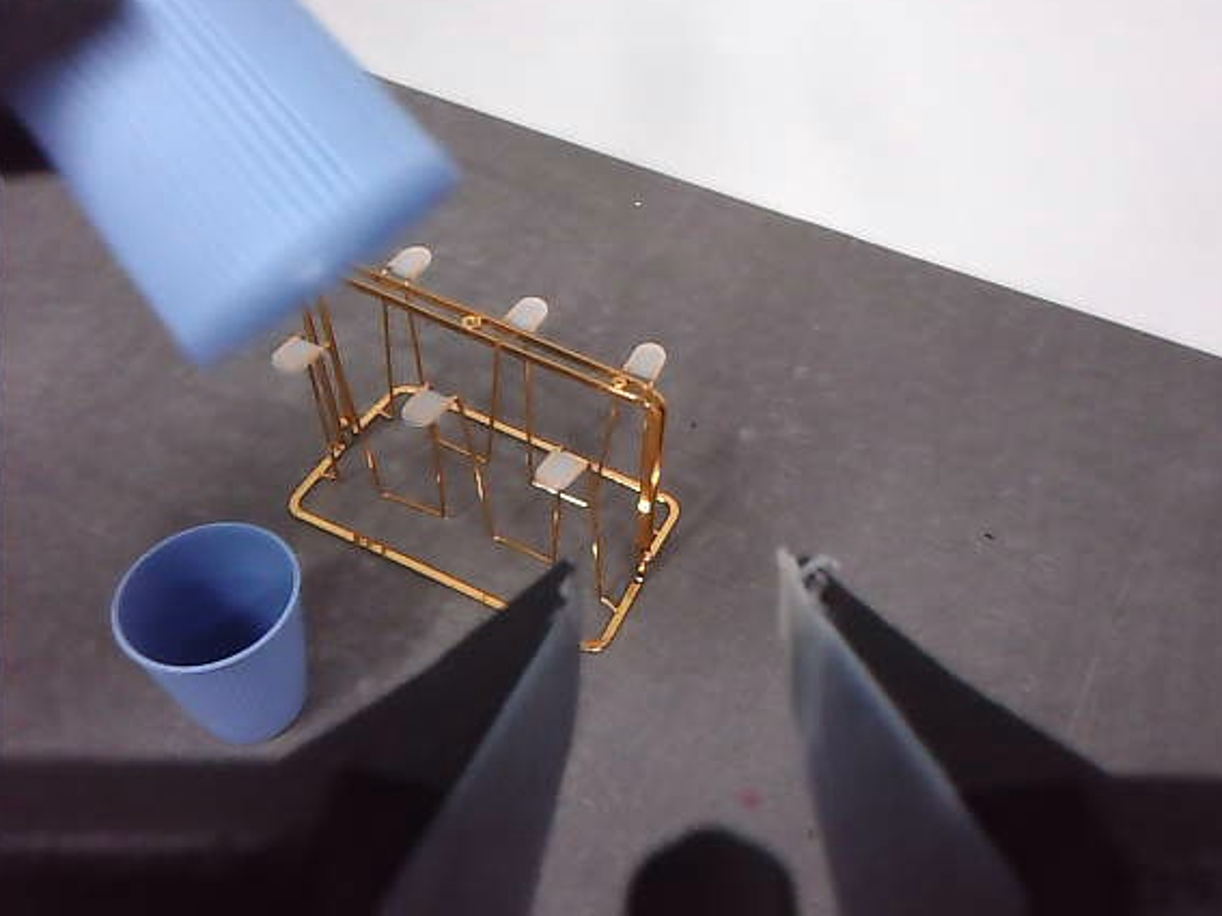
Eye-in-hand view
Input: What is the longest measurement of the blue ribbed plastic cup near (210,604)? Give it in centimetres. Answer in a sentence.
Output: The real-world length of the blue ribbed plastic cup near (210,604) comes to approximately 11.3 cm.
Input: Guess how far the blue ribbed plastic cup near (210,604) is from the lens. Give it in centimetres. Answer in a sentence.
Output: In this image, the depth of the blue ribbed plastic cup near (210,604) is roughly 52.2 cm.
